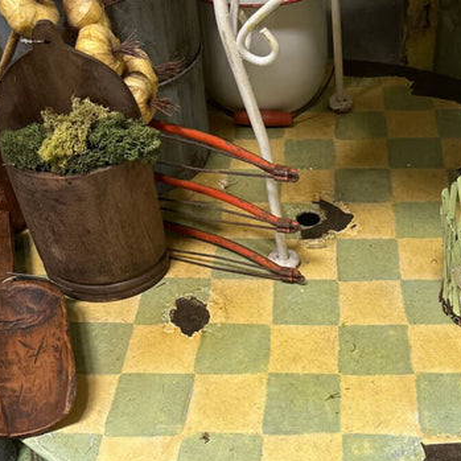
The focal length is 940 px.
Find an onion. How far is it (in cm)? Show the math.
Pixel: (101, 46)
Edge pixels: (82, 28), (123, 68)
Span in pixels = √((123 − 82)² + (68 − 28)²) = 57 px
True span ≈ 6.2 cm
Depth = focal length × true span / span in pixels = 940 × 6.2 / 57 = 102.2 cm
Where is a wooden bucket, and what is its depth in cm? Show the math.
Pixel: (95, 229)
Edge pixels: (7, 171), (164, 274)
Span in pixels = √((164 − 7)² + (274 − 171)²) = 188 px
True span ≈ 21.2 cm
Depth = focal length × true span / span in pixels = 940 × 21.2 / 188 = 106.0 cm
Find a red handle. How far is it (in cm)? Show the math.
Pixel: (229, 149)
Edge pixels: (152, 120), (299, 177)
Span in pixels = √((299 − 152)² + (177 − 120)²) = 158 px
True span ≈ 18.2 cm
Depth = focal length × true span / span in pixels = 940 × 18.2 / 158 = 108.3 cm
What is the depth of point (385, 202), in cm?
129.9
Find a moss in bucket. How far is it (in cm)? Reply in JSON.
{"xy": [79, 141], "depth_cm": 99.3}
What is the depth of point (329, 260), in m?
1.220
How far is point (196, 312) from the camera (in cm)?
114.9
